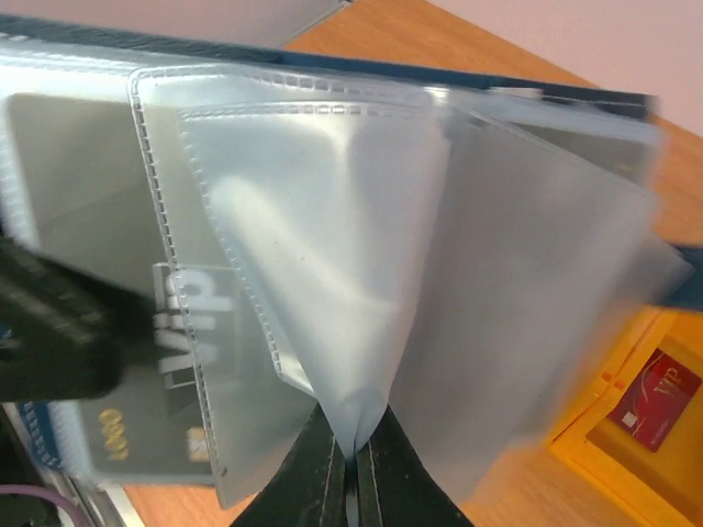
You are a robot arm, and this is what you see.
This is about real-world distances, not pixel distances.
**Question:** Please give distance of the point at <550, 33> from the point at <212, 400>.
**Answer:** About 64.3 centimetres apart.

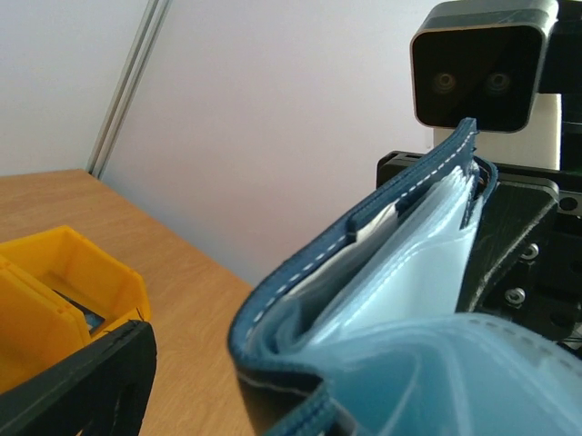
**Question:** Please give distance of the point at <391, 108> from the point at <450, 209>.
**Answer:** About 66.0 centimetres apart.

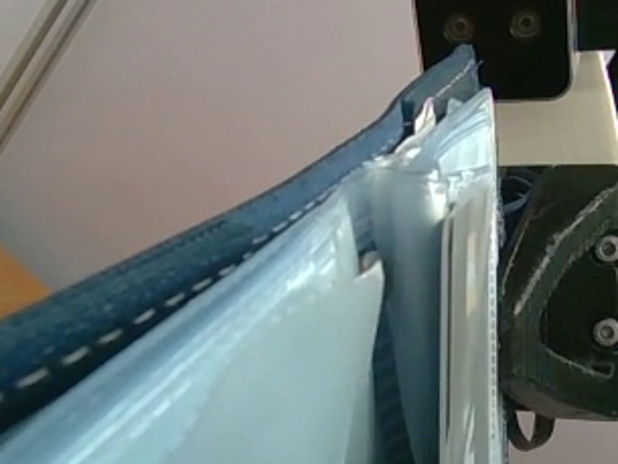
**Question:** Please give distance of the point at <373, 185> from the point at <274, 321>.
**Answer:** About 2.6 centimetres apart.

